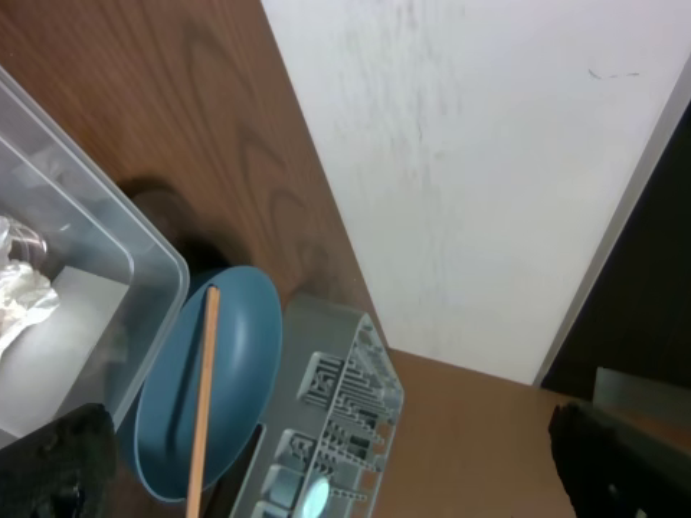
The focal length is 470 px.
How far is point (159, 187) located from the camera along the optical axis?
1.171 ft

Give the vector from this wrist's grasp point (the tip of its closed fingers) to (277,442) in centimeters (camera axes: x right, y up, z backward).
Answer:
(-7.4, -17.5, -43.5)

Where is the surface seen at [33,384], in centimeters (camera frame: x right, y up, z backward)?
(-16.3, -6.6, -23.6)

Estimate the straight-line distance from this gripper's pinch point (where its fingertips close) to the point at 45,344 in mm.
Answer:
219

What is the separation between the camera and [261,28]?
43.9 cm

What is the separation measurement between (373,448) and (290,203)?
23.92 inches

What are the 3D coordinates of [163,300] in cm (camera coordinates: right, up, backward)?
(-10.0, -2.3, -25.4)

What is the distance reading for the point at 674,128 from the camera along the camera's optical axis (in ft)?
1.394

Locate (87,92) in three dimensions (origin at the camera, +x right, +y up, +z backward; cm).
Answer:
(-16.1, 10.3, -28.4)

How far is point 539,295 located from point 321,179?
0.397m

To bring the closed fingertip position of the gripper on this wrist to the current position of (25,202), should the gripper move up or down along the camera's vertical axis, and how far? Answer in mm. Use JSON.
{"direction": "up", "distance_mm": 63}

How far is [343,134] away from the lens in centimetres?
56.0

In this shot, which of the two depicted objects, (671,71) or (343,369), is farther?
(343,369)

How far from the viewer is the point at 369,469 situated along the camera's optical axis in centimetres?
93.4

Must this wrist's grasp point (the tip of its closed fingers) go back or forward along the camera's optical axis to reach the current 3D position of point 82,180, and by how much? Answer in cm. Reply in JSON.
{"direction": "forward", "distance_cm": 10.3}

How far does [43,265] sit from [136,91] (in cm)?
13.7

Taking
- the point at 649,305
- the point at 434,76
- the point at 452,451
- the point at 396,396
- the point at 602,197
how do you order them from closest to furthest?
1. the point at 434,76
2. the point at 602,197
3. the point at 649,305
4. the point at 396,396
5. the point at 452,451

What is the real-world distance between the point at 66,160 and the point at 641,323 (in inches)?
33.33

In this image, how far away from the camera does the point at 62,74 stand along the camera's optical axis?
267 millimetres

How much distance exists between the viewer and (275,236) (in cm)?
54.7

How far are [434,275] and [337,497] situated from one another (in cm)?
47.0

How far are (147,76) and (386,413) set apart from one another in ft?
2.588

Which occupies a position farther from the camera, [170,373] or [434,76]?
[434,76]

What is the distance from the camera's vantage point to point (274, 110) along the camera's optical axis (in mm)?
489

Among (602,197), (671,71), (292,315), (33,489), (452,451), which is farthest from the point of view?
(452,451)

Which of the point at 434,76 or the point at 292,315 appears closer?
the point at 434,76

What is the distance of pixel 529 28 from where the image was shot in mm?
380
